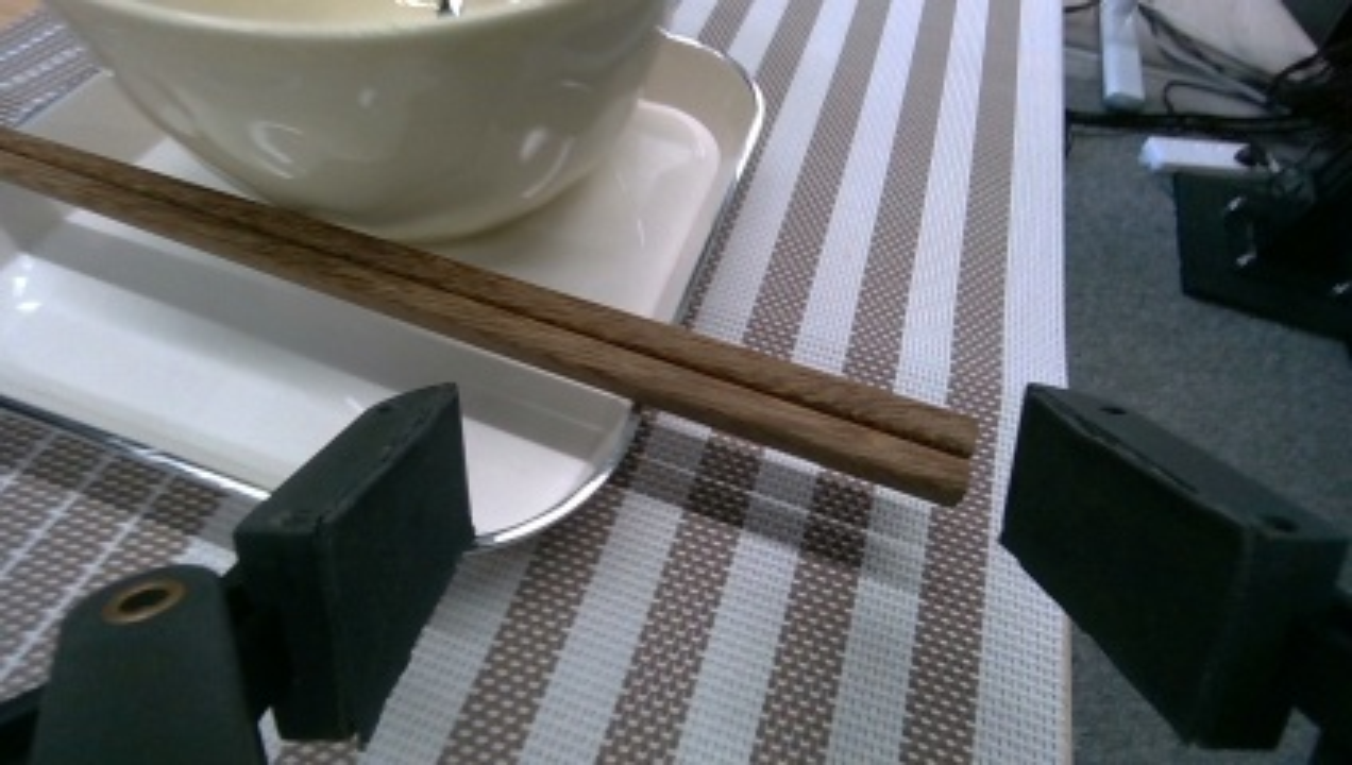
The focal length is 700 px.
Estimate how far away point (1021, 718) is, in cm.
11.4
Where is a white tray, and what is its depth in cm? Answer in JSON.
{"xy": [199, 361], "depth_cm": 14.0}
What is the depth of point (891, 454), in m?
0.107
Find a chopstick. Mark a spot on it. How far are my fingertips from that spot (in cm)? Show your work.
Where the fingertips would meet: pixel (729, 422), depth ≈ 11.2 cm
Chopstick: pixel (881, 438), depth ≈ 11.0 cm
Ahead = object depth - fingertip depth = 11.0 - 11.2 = -0.2 cm
Right of the fingertips ≈ 2.4 cm
Down from the fingertips ≈ 0.2 cm
Total distance = sqrt(ahead^2 + right^2 + down^2) = sqrt((-0.2)^2 + 2.4^2 + 0.2^2) = 2.4 cm
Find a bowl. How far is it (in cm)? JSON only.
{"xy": [406, 119], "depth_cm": 10.8}
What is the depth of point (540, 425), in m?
0.137
